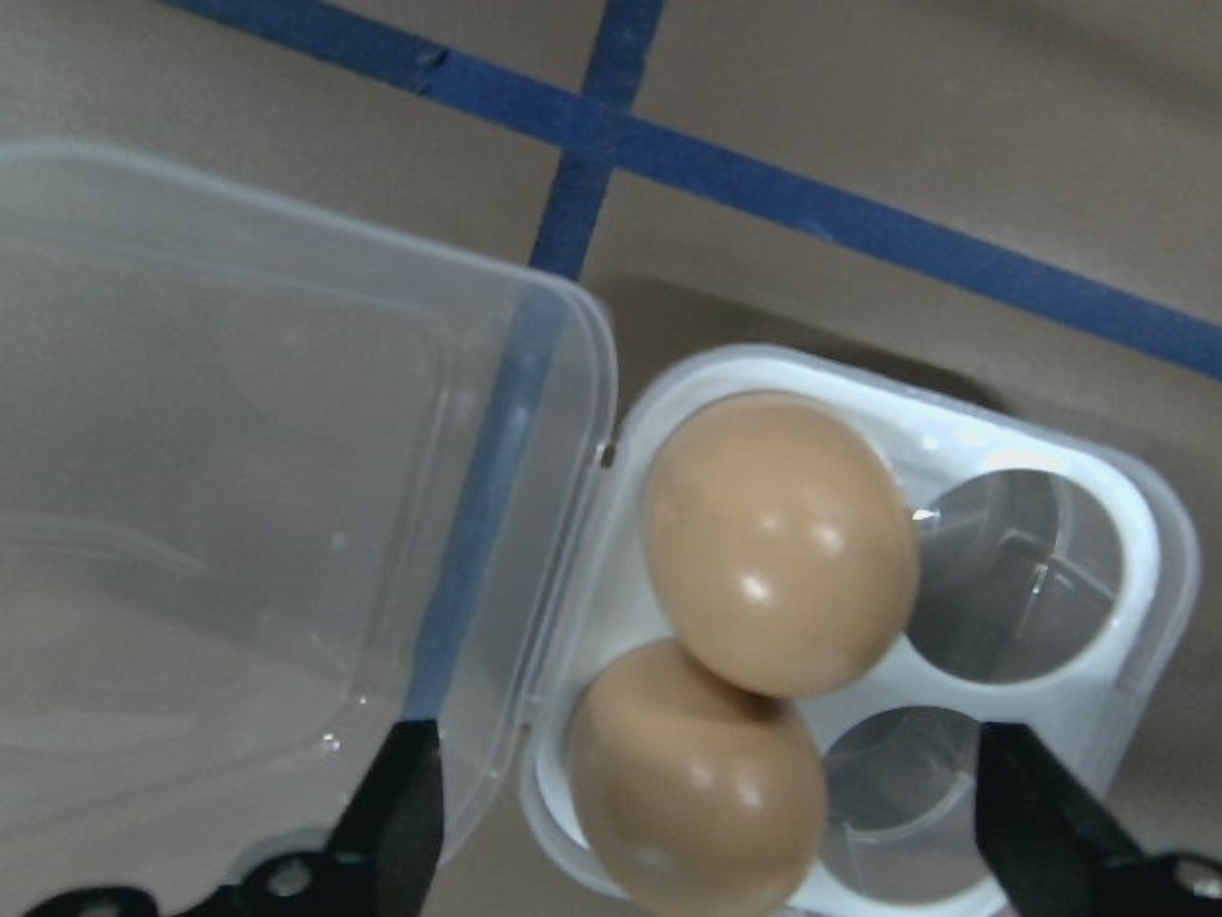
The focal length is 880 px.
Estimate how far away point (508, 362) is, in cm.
17.3
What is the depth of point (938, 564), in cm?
17.6
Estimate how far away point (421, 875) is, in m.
0.131
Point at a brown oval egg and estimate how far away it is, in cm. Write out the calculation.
Location: (783, 562)
Opposite edges: (710, 406), (847, 681)
Size in the image = √((847 − 710)² + (681 − 406)²) = 307 px
Real size ≈ 4.6 cm
Depth = focal length × real size / size in the image = 880 × 4.6 / 307 = 13.2 cm
